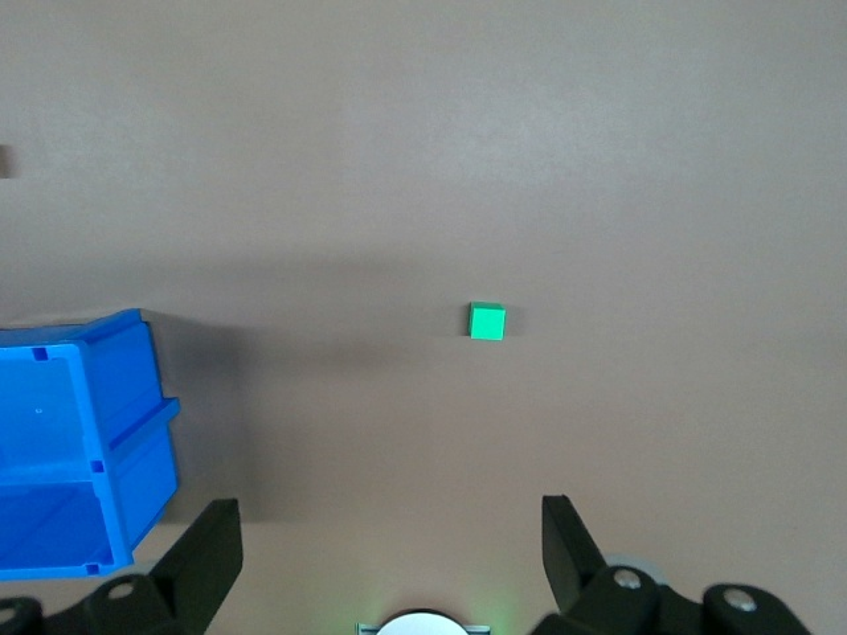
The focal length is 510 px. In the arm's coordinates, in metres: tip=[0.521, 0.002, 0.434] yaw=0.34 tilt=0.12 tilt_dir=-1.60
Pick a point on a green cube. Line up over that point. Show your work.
Green cube: pixel (489, 322)
Going straight down, the gripper lands at: (430, 284)
Gap right in the image ≈ 0.065 m
Gap up in the image ≈ -0.038 m
Image right, in the arm's axes = (cos(yaw), sin(yaw)) = (cos(0.34), sin(0.34)) = (0.943, 0.333)
Image up, in the arm's axes = (-sin(yaw), cos(yaw)) = (-0.333, 0.943)
Move = gap right × image right + gap up × image up = 0.065 × (0.943, 0.333) + (-0.038) × (-0.333, 0.943) = (0.074, -0.014) m
New position = tip + move = (0.521, 0.002) + (0.074, -0.014) = (0.595, -0.012) m
Length of the move = √(0.074² + (-0.014)²) = 0.075 m
Already lined up (within 0.02 m)? 0.075 ≥ 0.02, so no
